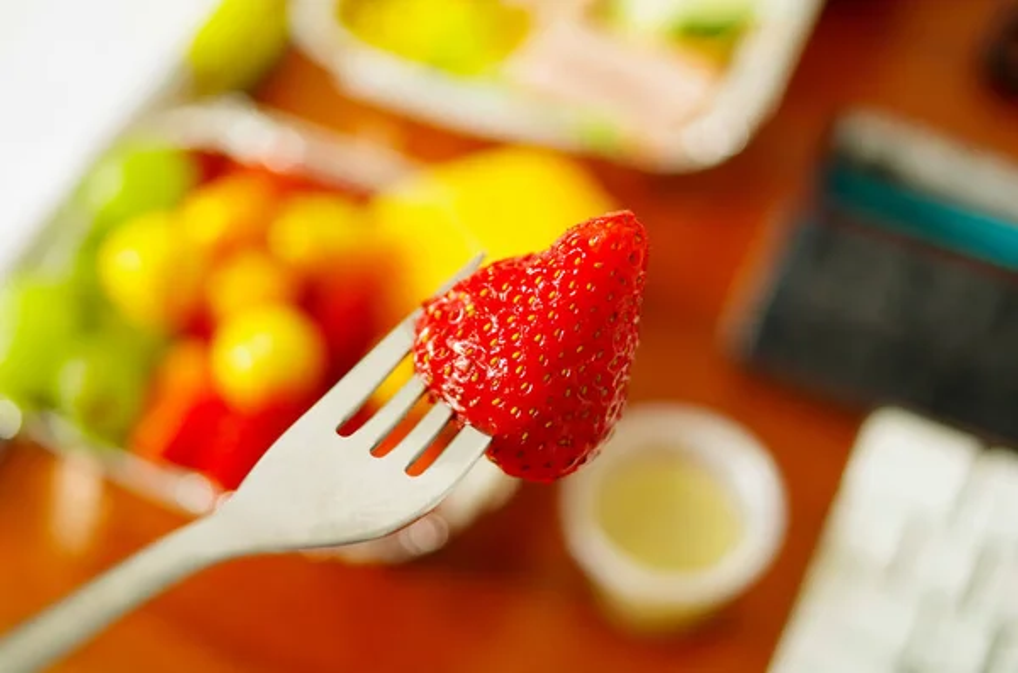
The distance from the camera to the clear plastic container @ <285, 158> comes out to 41.2 cm.
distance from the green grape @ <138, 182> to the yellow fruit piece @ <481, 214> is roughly 8.6 cm
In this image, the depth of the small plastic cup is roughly 34.5 cm.
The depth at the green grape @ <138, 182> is 39.3 cm.
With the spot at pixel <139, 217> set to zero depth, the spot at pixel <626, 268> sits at -12.2 cm.
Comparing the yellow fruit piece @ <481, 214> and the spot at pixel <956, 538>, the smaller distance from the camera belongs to the spot at pixel <956, 538>.
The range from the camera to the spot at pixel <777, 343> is 38.7 cm.
